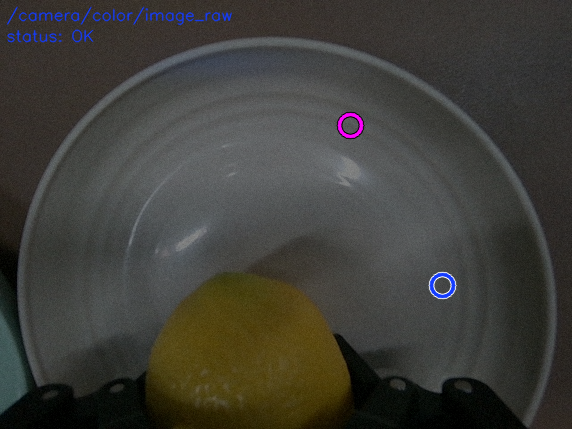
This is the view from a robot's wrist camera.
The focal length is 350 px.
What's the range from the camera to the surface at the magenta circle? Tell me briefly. Roughly 128 mm from the viewpoint.
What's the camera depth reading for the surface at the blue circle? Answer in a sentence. It's about 134 mm away.
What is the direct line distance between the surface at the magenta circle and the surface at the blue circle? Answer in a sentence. I'd say 71 mm.
